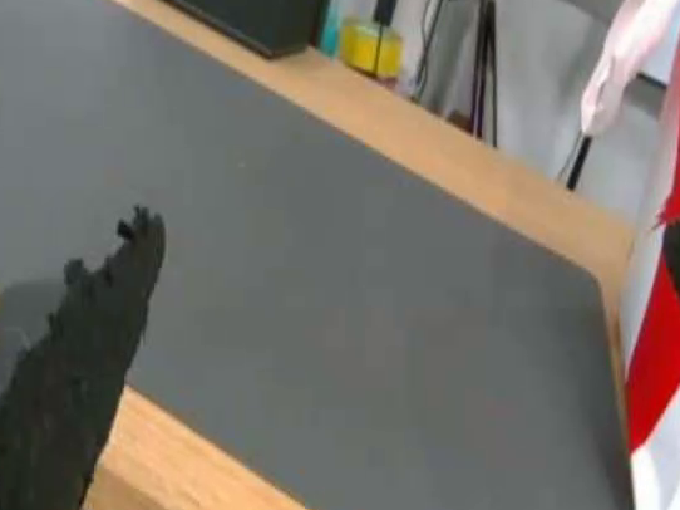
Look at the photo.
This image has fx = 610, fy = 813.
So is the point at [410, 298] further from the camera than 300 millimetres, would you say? yes
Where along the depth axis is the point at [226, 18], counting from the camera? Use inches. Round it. The point at [226, 18] sits about 30 inches away.
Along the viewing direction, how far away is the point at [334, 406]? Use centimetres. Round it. Approximately 33 centimetres.
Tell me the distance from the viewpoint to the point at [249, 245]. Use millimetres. That's 422 millimetres.
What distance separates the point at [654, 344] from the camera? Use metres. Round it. That's 0.31 metres.
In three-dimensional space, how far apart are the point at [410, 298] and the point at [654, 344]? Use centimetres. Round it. They're about 17 centimetres apart.
